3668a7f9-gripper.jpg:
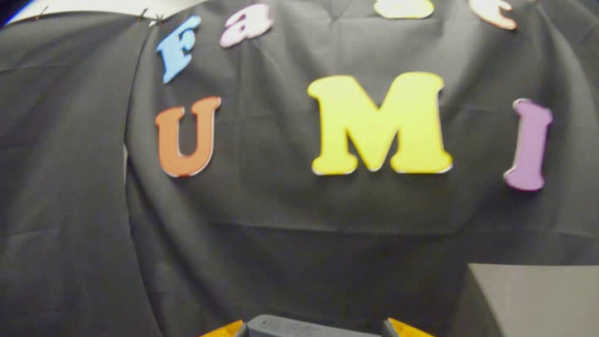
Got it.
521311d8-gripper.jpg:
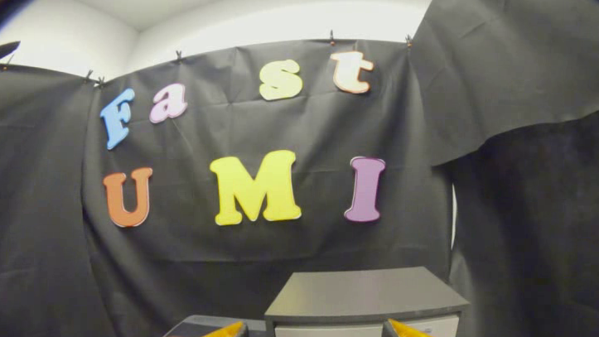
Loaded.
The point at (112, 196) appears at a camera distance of 44.3 inches.
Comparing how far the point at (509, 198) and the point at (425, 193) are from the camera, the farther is the point at (425, 193).
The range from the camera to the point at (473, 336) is 25.3 inches.
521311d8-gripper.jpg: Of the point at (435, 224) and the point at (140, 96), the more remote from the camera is the point at (140, 96).
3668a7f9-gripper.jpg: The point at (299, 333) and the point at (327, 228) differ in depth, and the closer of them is the point at (299, 333).
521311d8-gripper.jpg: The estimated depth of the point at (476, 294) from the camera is 27.8 inches.
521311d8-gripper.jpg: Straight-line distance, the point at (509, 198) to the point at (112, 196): 65.9 inches.
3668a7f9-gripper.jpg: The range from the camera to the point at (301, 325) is 16.3 inches.
